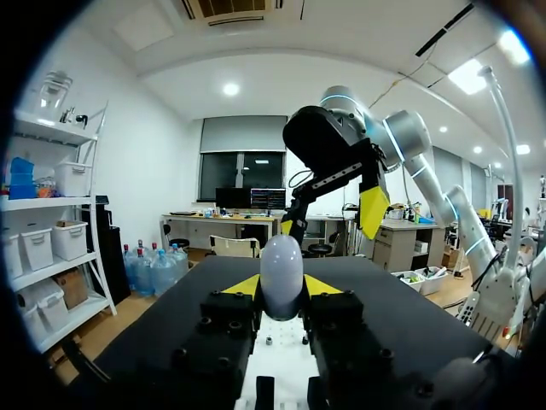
What distance is there between the white board located at [281, 346] and the surface at [332, 126]? (Unit: cm) Round it. Just the number.
32

What distance is there between the surface at [280, 66] and the surface at [220, 213]? (Unit: cm) Round it. Just the number.
205

What distance is there between the surface at [229, 125] and the surface at [281, 189]? (Unit: cm) Round it. Just the number.
153

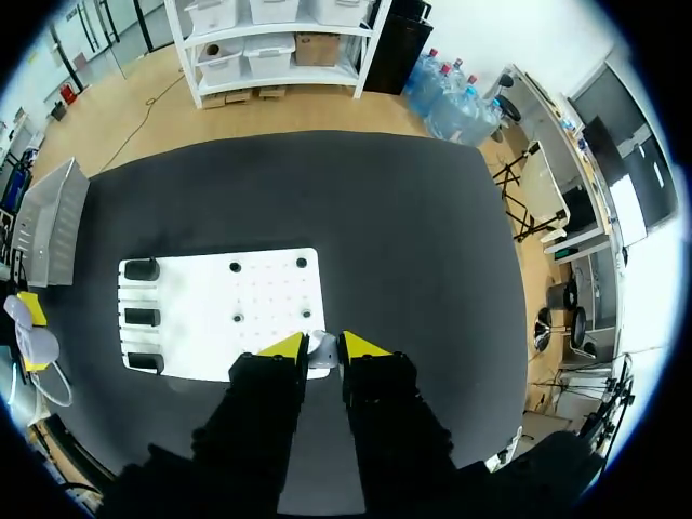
What distance is there between the surface at [241, 115] and the surface at [448, 183]? (Unit: cm) Round it. Just the number.
140

What distance is there between the surface at [140, 240] and the surface at [274, 340]? (Unit: cm) Round it. Just the number.
25

What distance is there between the surface at [322, 66] and the surface at [176, 390]? (Unit: cm) Round it. Just the number.
179

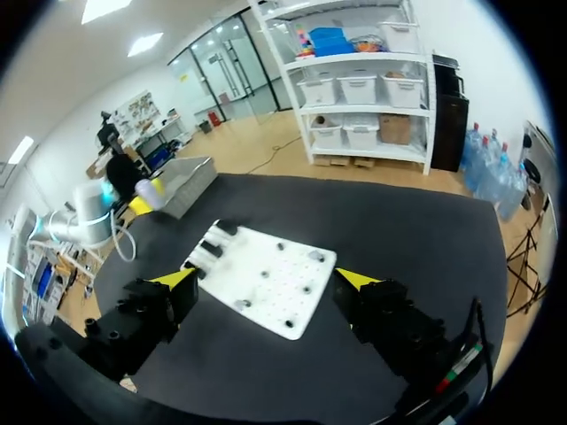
What distance is there between the surface at [343, 292] and the board located at [275, 265]? (Unit: cm) Round it. Just the number.
24

What distance is there between the surface at [350, 215] and the surface at [169, 292]? (Unit: cm) Round it. Just the number.
34

What distance is there between the surface at [361, 144] and the surface at [233, 50]? (Unit: cm) Round it. Just the number.
255

